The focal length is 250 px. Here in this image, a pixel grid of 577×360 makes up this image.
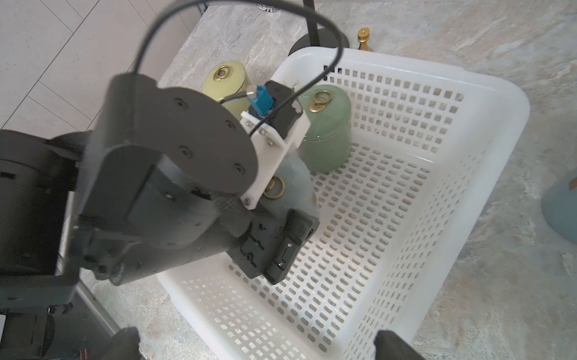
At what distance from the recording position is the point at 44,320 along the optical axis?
0.310 metres

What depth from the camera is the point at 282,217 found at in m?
0.208

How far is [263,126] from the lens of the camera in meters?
0.188

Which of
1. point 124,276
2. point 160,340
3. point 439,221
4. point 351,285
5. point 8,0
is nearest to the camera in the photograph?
point 124,276

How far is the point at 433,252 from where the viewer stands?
0.737 ft

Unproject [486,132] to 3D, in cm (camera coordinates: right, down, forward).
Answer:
(19.2, -4.2, 27.5)

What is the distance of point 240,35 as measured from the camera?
1.986 ft

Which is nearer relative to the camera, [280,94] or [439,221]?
[280,94]

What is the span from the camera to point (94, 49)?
55.2 cm

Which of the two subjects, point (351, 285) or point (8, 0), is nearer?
point (351, 285)

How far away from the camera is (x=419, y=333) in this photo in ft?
0.933

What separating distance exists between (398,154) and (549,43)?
0.234 m

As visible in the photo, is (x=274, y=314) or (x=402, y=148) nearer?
(x=274, y=314)

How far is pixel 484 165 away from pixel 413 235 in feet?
0.320

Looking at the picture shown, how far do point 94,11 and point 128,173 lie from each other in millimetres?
693

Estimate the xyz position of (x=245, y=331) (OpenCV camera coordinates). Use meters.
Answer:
(-0.048, 0.157, 0.259)

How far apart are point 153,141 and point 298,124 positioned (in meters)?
0.135

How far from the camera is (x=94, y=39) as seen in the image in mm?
548

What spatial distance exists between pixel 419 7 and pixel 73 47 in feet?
2.344

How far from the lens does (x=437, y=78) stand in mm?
294

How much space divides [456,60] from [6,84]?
0.825m

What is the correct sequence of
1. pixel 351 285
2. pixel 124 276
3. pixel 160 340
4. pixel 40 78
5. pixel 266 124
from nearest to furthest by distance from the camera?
pixel 124 276 < pixel 266 124 < pixel 351 285 < pixel 160 340 < pixel 40 78

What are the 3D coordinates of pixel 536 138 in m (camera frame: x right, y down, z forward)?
(0.292, -0.044, 0.342)
